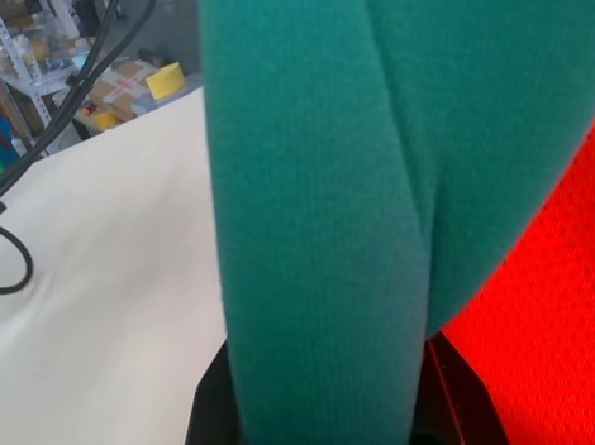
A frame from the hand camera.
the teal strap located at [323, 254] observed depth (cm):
5.1
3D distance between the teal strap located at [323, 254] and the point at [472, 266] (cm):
2.3
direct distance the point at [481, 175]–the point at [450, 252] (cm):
1.0
